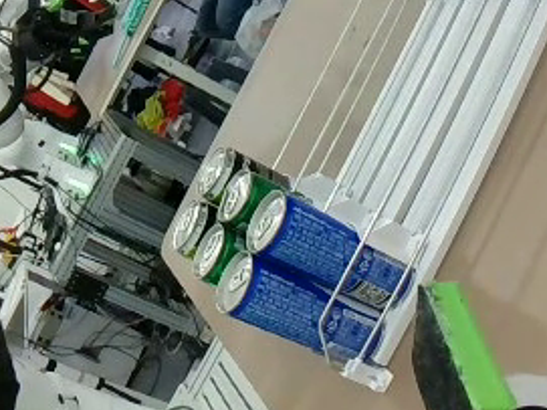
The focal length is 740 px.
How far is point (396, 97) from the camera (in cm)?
74.8
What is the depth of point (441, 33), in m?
0.731
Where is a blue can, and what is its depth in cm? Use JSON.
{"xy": [285, 305], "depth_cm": 54.0}
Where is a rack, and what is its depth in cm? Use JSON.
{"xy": [410, 106], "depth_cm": 71.6}
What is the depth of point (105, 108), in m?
2.618
